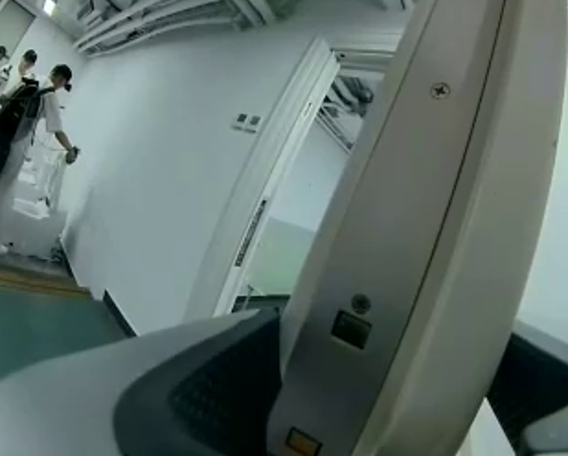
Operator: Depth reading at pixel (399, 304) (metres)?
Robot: Seen from the camera, pixel (399, 304) lies at a depth of 0.08 meters.
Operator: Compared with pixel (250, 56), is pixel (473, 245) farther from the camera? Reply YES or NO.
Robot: NO
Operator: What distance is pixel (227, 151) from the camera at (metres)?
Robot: The distance from the camera to pixel (227, 151) is 1.56 meters.
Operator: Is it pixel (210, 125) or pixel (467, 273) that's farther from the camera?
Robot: Measured from the camera, the farther of pixel (210, 125) and pixel (467, 273) is pixel (210, 125).
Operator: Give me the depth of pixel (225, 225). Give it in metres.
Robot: Pixel (225, 225) sits 1.47 meters from the camera.
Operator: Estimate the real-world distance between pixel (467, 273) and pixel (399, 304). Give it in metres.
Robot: The segment joining pixel (467, 273) and pixel (399, 304) has a length of 0.02 meters.
